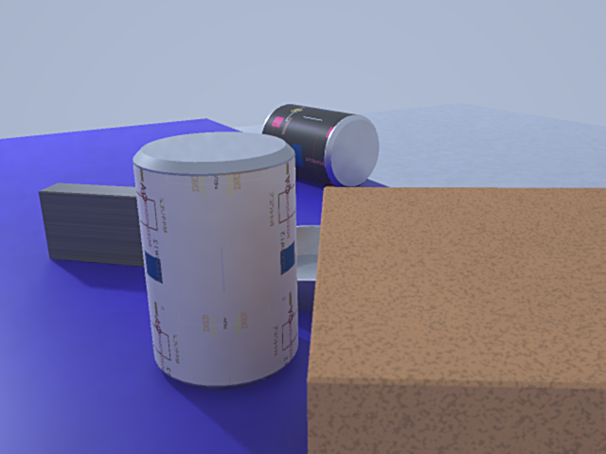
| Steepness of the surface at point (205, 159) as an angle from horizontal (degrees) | 2 |
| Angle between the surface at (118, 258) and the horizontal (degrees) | 90 |
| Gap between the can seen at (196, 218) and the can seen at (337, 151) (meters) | 0.250 |
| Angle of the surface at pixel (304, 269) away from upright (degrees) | 90 |
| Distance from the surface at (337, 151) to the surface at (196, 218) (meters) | 0.334 |
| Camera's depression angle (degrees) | 20 |
